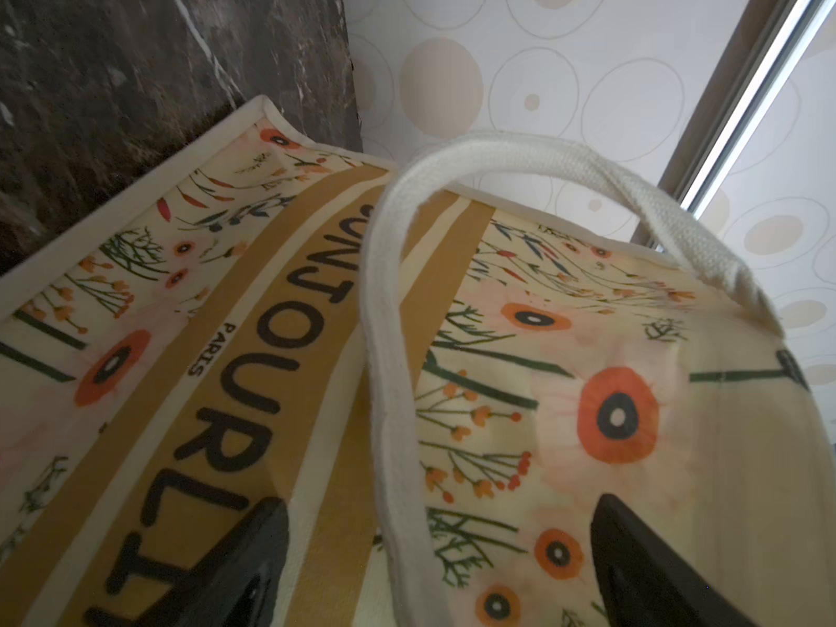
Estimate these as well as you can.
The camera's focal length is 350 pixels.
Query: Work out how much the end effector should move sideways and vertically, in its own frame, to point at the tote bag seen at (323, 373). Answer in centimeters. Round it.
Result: Move the gripper 3 cm left and 2 cm up.
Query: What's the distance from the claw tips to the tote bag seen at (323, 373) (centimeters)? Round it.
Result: Looks like 5 cm.
